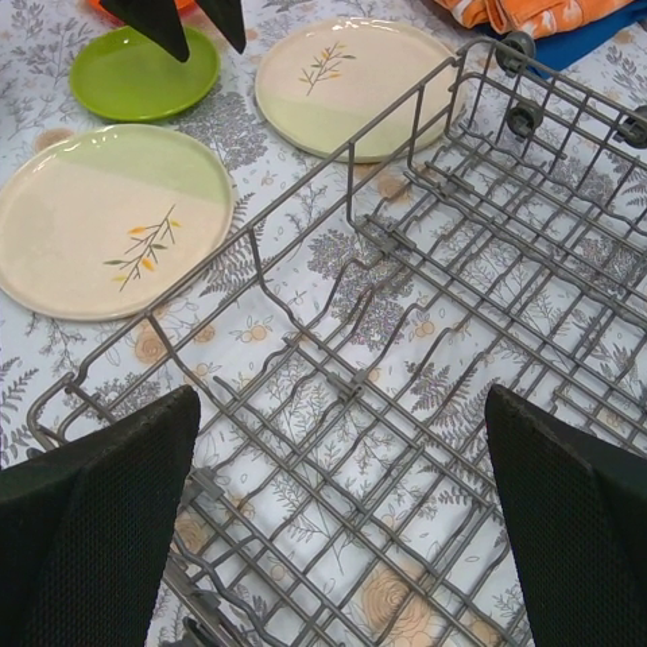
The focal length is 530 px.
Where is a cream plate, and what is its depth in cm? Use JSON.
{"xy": [119, 208], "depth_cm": 46.0}
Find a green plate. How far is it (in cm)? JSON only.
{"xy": [124, 77], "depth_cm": 54.0}
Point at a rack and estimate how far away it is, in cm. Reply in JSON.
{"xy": [550, 259], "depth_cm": 43.2}
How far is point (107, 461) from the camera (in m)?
0.09
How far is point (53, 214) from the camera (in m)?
0.46
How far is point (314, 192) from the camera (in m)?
0.48
